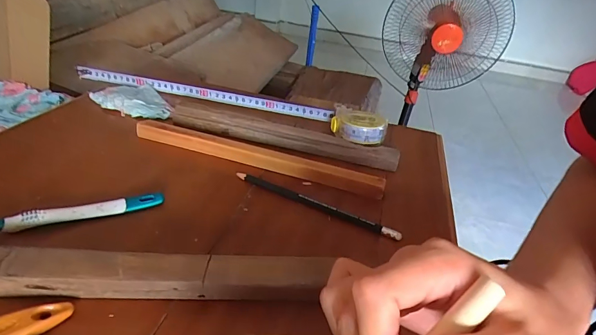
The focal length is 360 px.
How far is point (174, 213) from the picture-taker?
1.071 feet

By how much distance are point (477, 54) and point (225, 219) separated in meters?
1.180

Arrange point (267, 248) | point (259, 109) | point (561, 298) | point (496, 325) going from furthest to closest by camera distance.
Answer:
point (259, 109) > point (267, 248) > point (561, 298) > point (496, 325)

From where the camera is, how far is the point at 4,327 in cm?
21.6

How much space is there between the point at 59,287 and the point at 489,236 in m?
1.585

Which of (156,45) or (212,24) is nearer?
(156,45)

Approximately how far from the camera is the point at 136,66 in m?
0.982

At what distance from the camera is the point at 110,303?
245mm

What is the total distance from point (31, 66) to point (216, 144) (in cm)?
48.3

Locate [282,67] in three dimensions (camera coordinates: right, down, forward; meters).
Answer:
(-0.062, -0.407, 1.473)

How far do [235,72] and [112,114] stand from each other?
0.938m

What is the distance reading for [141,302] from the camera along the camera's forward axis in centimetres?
24.9

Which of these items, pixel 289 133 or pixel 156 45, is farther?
pixel 156 45

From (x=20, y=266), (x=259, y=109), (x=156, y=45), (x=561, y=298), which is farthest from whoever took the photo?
(x=156, y=45)

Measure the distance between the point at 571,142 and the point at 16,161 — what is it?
21.01 inches

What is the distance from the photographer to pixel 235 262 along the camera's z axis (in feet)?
0.850

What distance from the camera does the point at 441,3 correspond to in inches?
47.54

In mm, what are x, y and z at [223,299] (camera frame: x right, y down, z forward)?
(-53, 94, 256)

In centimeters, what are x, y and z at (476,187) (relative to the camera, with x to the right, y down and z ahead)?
(84.7, 9.6, 170.6)

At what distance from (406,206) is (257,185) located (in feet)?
0.515

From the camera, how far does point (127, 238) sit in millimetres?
299

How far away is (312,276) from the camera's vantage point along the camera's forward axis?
0.257 meters

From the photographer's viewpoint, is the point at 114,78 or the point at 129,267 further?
the point at 114,78
